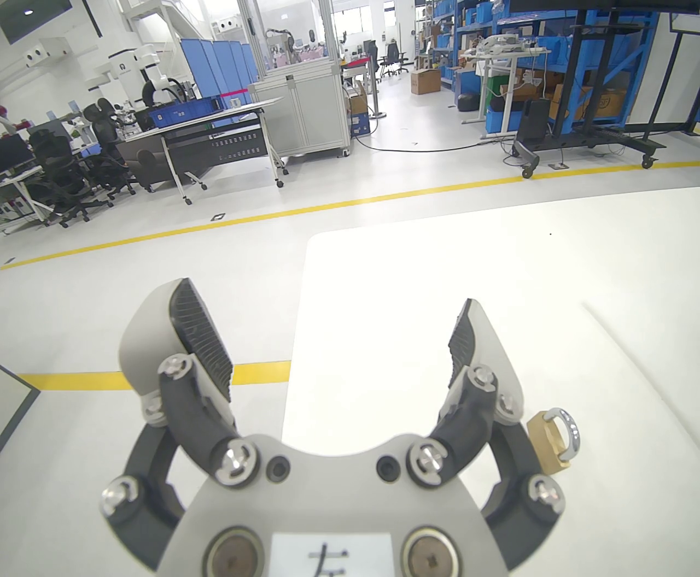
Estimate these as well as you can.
Operator: Estimate depth: the point at (256, 215). Answer in metres.
Robot: 2.30
Operator: I want the one farther from the camera, the point at (327, 355) or the point at (316, 63).
Robot: point at (316, 63)
Operator: Where along the depth axis is the point at (66, 146), counting from the camera in metres?
Robot: 3.15
Operator: If I'm looking through this camera, how far away is the point at (476, 17) in metres?
Robot: 3.64
